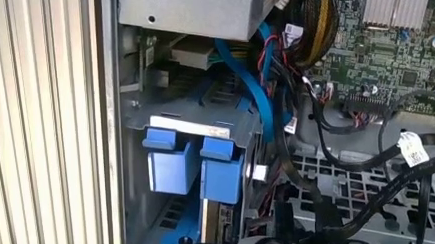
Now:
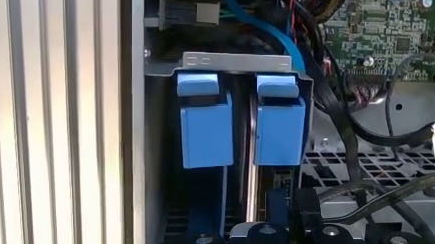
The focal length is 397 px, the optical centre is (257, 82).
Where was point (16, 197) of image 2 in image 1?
[86, 148]
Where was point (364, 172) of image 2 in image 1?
[346, 190]
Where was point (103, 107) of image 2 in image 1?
hidden
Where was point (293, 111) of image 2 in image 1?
[230, 167]
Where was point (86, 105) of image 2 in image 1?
hidden
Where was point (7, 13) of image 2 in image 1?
[79, 12]
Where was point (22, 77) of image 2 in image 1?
[89, 62]
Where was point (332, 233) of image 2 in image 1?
on the gripper
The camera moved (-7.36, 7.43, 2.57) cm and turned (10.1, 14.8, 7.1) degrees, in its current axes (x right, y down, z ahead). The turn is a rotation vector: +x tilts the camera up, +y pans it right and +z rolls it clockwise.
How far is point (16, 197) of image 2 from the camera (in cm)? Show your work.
Same point in image 1: (86, 148)
Lens distortion: small
Without the rotation = (86, 148) rotated by (-10.1, -14.8, -7.1) degrees = (-52, 275)
Disparity in y = 275 - 197 = 78 px
Pixels from centre = 275 - 82 = 193 px
Depth = (focal length × move down - pixels from centre × move ahead) / disparity = (397 × 7.43 - 193 × 2.57) / 78 = (2949.71 - 496.01) / 78 = 2453.7 / 78 = 31.5 cm
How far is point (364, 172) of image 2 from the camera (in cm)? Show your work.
Same point in image 1: (346, 190)
Lens distortion: small
Without the rotation = (346, 190) rotated by (-10.1, -14.8, -7.1) degrees = (262, 259)
Disparity in x = 262 - 364 = -102 px
Pixels from centre = 262 - 257 = 5 px
Depth = (focal length × move right - pixels from centre × move ahead) / disparity = (397 × (-7.36) - 5 × 2.57) / (-102) = (-2921.92 - 12.85) / (-102) = -2934.77 / (-102) = 28.8 cm
